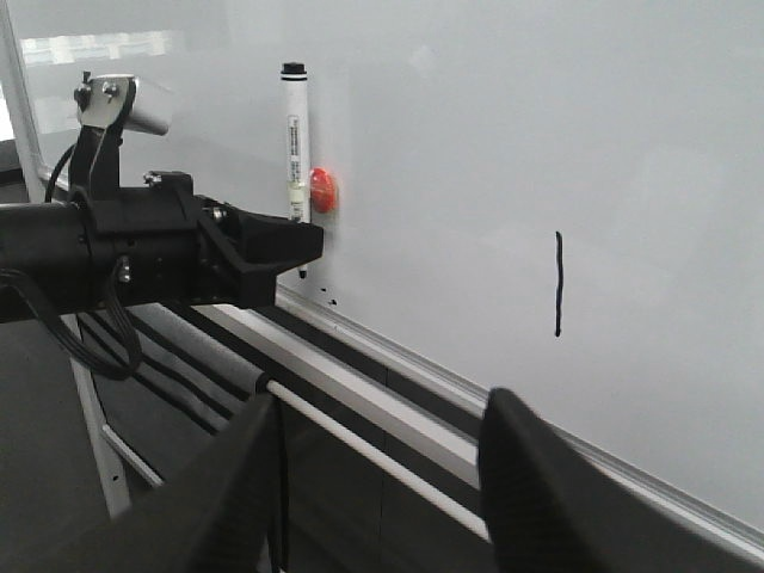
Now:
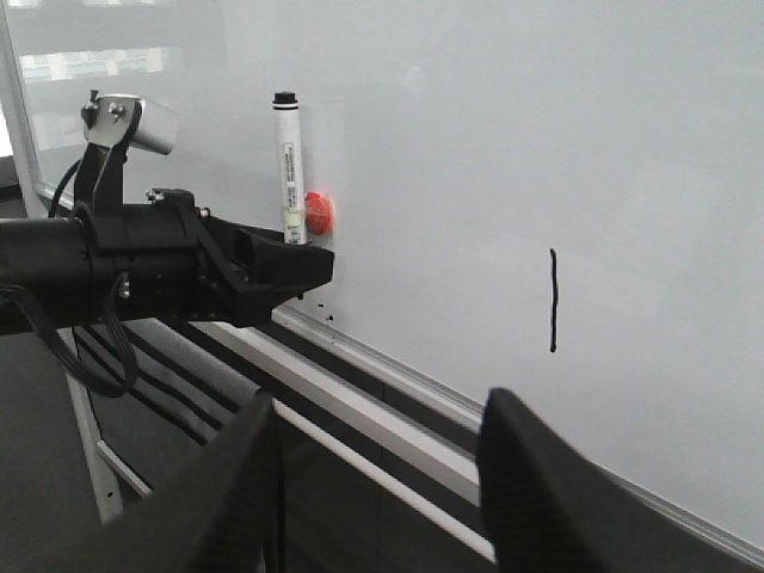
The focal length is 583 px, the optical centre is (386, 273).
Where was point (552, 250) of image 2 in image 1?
[557, 232]
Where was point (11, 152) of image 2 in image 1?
[12, 136]
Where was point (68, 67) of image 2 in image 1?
[70, 51]
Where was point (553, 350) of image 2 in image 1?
[558, 334]
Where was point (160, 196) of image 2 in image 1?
[158, 178]
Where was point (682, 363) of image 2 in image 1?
[684, 346]
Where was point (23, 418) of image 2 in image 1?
[27, 402]
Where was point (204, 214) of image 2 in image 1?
[202, 196]
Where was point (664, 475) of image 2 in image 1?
[664, 458]
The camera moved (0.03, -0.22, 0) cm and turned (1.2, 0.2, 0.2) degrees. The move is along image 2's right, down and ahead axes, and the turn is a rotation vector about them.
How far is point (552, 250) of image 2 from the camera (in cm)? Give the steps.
In image 1: (557, 232)
Lens distortion: small
With the camera's turn undone = (557, 232) rotated by (-1.2, -0.2, -0.2) degrees = (554, 244)
Disparity in y = 244 − 250 = -6 px, too small to triangulate
Depth by eye ≈ 28.6 cm
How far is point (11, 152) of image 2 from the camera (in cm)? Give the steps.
In image 1: (12, 136)
Lens distortion: small
With the camera's turn undone = (12, 136) rotated by (-1.2, -0.2, -0.2) degrees = (10, 150)
Disparity in y = 150 − 152 = -2 px, too small to triangulate
Depth by eye ≈ 70.8 cm
